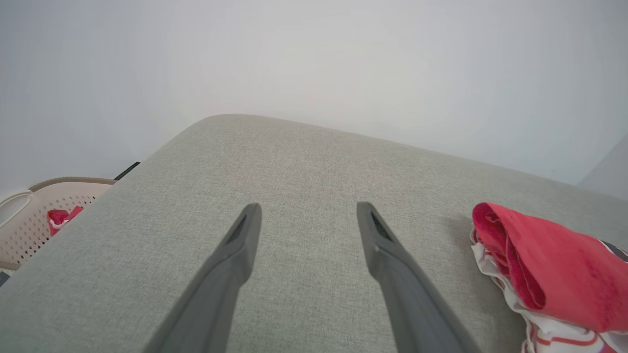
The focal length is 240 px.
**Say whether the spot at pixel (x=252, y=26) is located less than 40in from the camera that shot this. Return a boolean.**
true

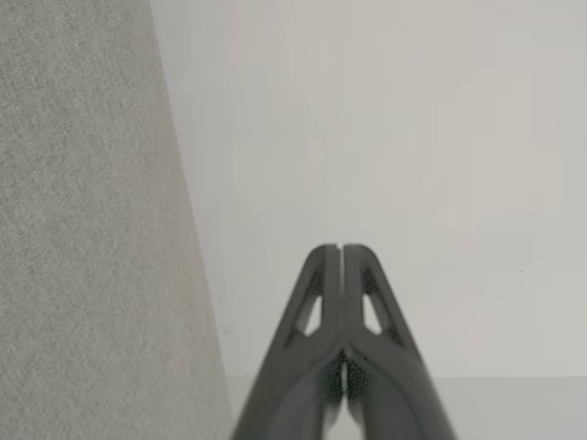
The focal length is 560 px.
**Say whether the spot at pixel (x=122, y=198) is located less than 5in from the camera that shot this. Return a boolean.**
false

